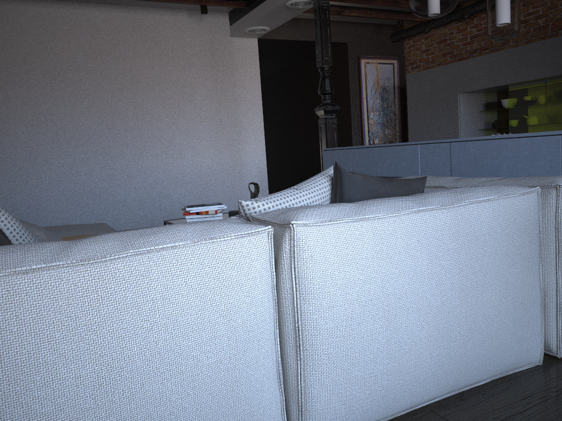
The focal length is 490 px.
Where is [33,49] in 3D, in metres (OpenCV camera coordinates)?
(-2.80, -1.86, 5.49)

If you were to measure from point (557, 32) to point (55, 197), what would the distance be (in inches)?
243

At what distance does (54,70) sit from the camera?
561 centimetres

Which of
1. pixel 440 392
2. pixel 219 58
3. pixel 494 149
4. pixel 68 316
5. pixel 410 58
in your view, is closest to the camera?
pixel 68 316

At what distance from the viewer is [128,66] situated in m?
5.98

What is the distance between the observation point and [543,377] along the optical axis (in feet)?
5.49

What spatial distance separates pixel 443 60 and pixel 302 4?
2.96m

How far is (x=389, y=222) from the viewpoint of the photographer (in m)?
1.41

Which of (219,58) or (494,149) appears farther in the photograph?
(219,58)

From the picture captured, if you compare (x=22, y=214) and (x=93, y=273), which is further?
(x=22, y=214)

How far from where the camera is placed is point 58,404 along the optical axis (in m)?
0.99

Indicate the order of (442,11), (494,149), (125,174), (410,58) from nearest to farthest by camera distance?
(494,149)
(442,11)
(125,174)
(410,58)

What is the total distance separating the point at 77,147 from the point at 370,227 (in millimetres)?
5216

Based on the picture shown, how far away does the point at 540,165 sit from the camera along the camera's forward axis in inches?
110

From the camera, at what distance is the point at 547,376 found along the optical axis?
1682 millimetres

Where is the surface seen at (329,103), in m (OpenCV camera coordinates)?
(0.51, -1.15, 5.07)

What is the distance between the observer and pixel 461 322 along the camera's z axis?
1499mm

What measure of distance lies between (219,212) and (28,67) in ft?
12.0

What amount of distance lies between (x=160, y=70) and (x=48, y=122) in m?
1.48

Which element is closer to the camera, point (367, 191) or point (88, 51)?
point (367, 191)

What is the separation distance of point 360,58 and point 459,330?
6.60 metres

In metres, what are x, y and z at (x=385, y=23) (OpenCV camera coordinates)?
(1.65, -3.00, 7.67)

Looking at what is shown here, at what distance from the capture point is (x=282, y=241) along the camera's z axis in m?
1.28
